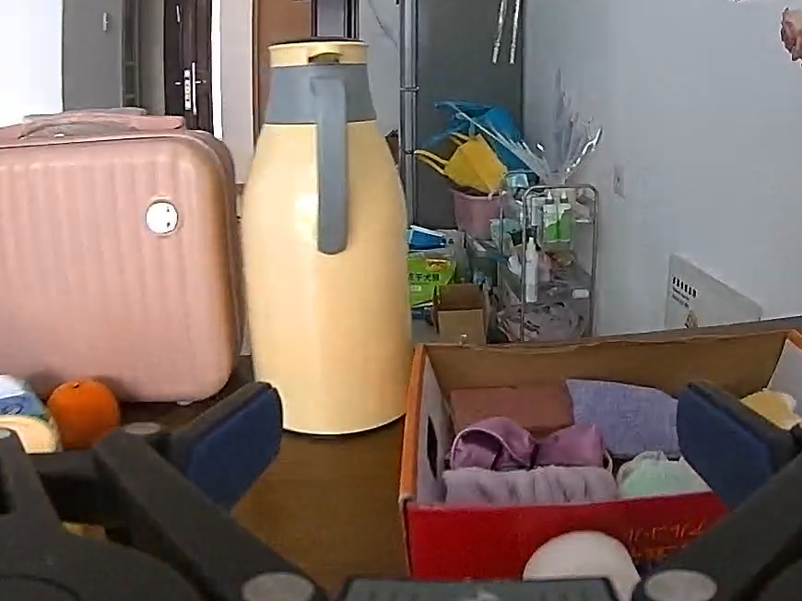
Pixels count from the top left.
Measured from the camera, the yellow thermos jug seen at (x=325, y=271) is 0.508 m away.
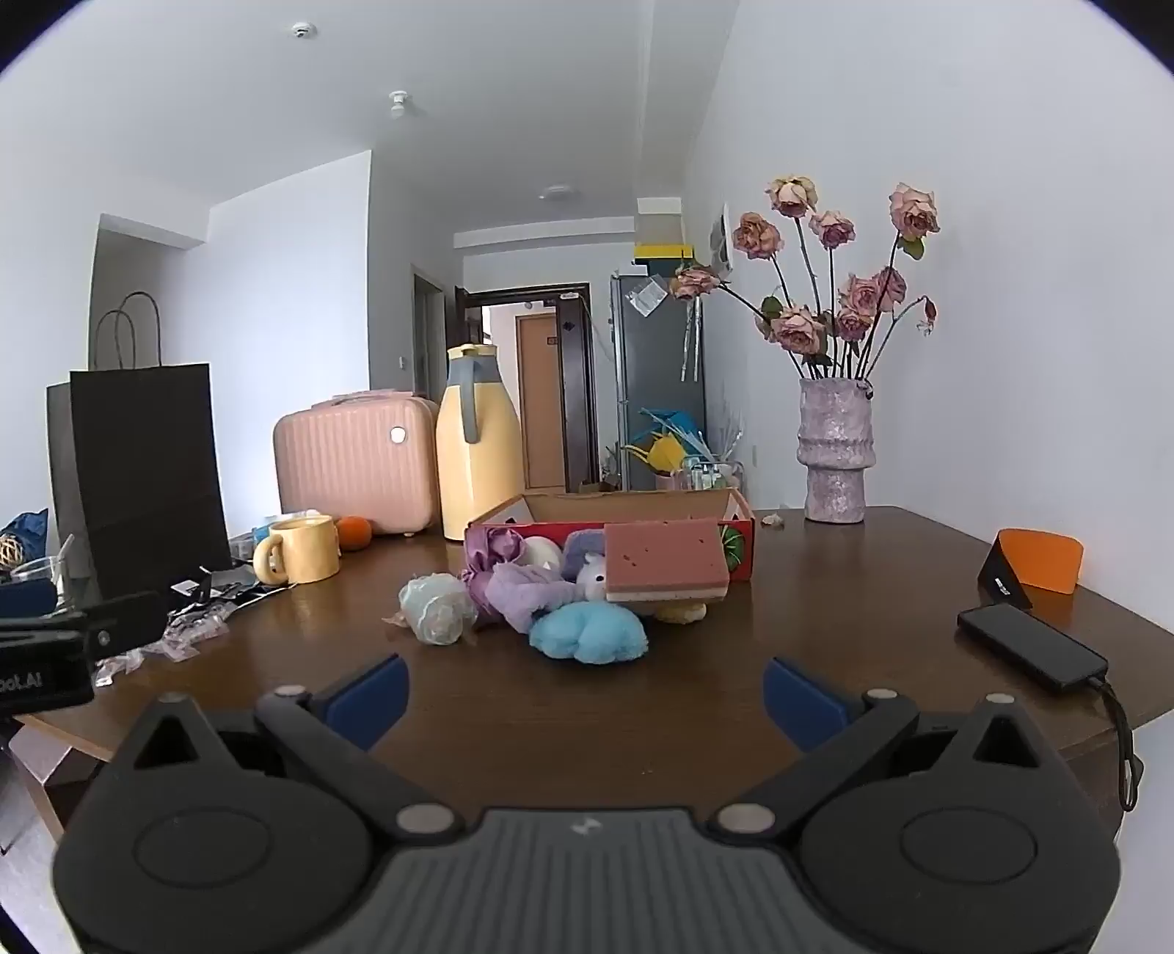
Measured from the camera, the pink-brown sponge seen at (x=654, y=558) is 0.453 m away.
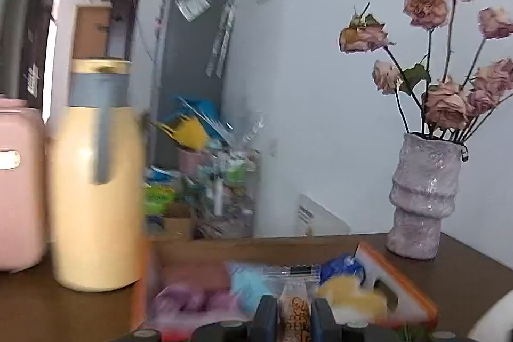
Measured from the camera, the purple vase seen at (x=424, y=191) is 0.734 m away.
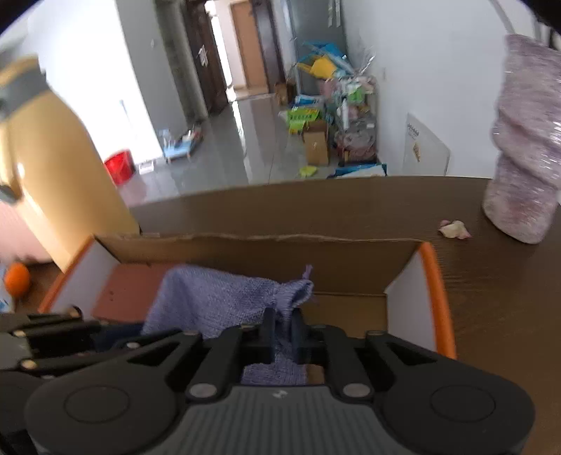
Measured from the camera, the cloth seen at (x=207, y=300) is 0.187 m away.
